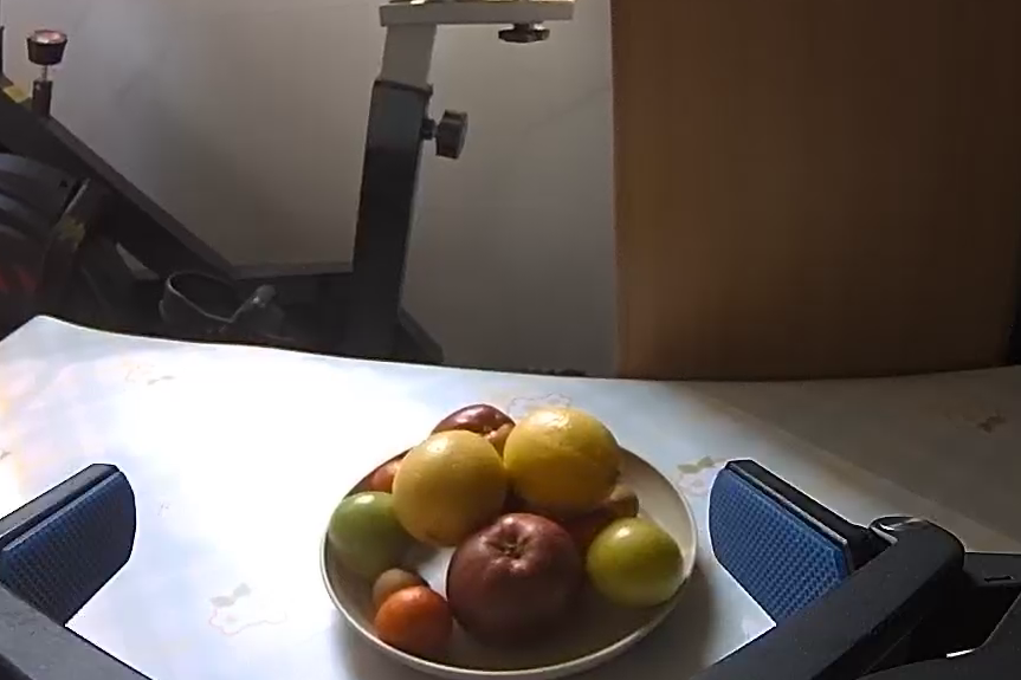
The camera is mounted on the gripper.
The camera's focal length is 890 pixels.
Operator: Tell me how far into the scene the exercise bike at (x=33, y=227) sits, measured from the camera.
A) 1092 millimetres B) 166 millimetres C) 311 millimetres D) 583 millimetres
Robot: A) 1092 millimetres
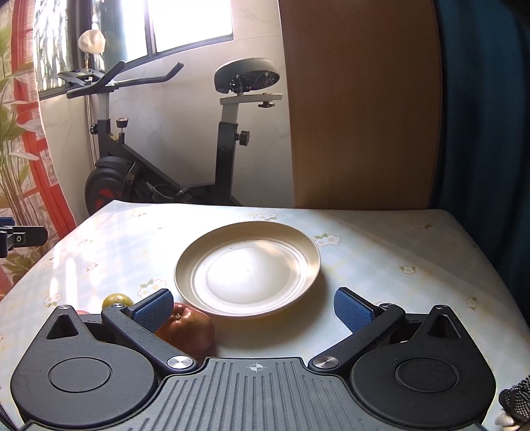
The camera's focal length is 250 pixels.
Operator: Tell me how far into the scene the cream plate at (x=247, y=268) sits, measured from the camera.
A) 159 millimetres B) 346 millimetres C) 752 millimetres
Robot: B) 346 millimetres
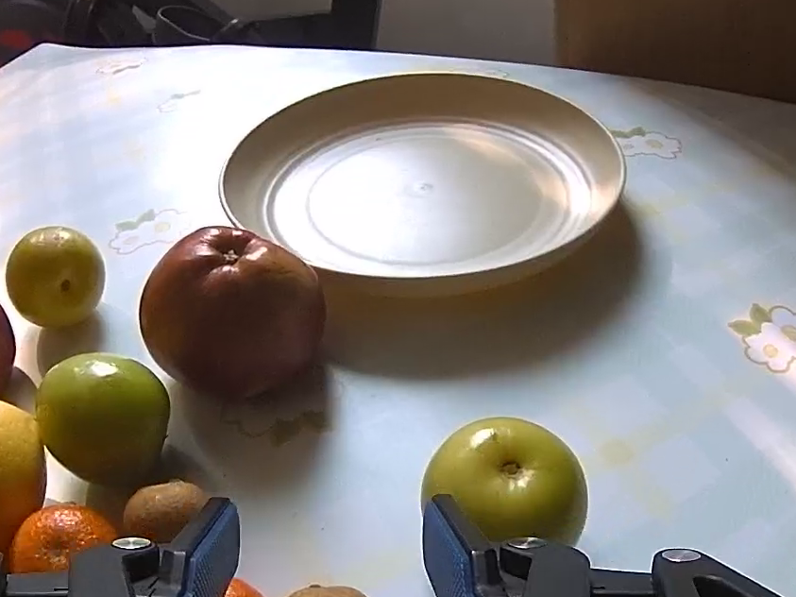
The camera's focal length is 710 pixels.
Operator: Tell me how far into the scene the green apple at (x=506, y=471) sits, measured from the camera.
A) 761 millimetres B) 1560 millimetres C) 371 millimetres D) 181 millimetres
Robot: D) 181 millimetres
